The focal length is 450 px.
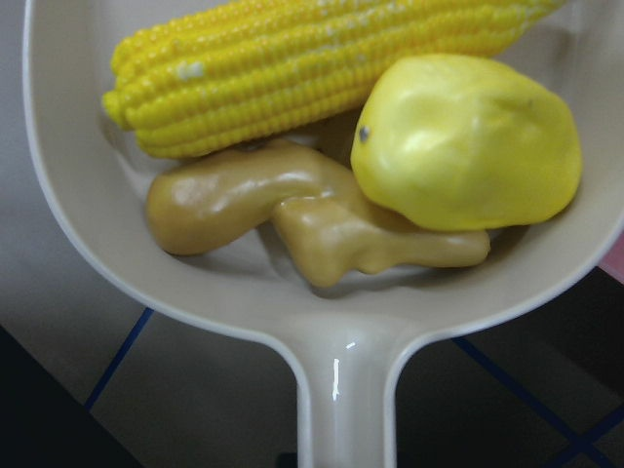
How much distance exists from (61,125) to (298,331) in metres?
0.11

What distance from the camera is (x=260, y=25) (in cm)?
14.2

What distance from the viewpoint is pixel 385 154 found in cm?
13.7

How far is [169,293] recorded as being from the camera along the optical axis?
144mm

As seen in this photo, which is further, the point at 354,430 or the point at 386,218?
the point at 386,218

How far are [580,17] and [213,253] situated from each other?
0.16 metres

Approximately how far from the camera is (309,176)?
6.39 inches

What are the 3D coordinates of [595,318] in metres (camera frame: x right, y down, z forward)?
(0.226, 0.065, 0.362)

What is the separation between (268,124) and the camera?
157 millimetres

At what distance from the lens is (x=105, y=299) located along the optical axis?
1.748 feet

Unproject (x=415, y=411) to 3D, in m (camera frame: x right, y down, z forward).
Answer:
(0.097, 0.164, 0.424)

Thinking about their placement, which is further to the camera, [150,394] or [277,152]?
[150,394]

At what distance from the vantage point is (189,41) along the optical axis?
0.474ft

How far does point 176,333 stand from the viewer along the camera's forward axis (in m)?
0.51

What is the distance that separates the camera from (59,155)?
15.3 cm

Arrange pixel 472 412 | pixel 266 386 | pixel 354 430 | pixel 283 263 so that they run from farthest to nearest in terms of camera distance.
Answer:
1. pixel 266 386
2. pixel 472 412
3. pixel 283 263
4. pixel 354 430

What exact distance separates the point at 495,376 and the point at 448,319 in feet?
0.98

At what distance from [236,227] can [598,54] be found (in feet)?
0.47

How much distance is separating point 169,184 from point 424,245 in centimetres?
9.3

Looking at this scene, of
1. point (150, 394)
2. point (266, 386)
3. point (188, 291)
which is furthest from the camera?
point (150, 394)

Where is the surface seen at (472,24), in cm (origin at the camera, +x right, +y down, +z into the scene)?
(5.1, -6.8, 14.5)

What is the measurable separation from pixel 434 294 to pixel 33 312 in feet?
1.91
